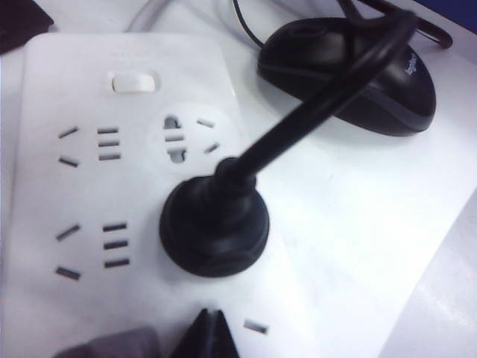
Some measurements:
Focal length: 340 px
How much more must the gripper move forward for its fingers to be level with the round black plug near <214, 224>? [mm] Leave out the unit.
14
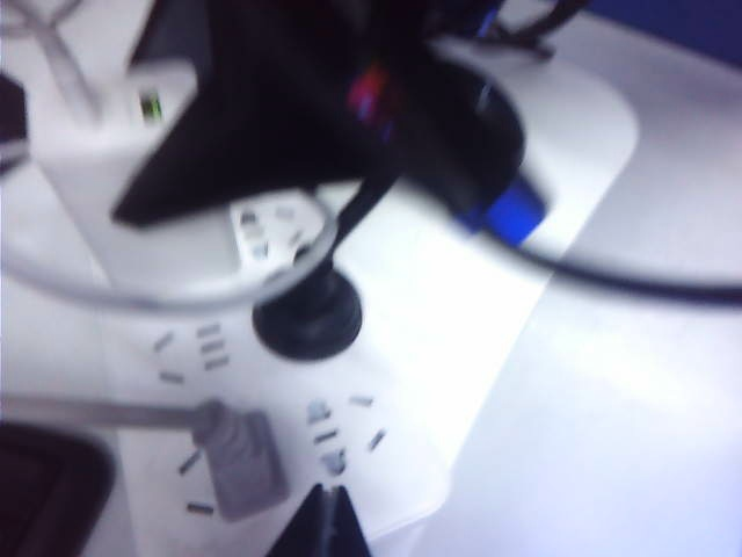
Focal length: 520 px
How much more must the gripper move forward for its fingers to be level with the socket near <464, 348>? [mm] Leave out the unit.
113
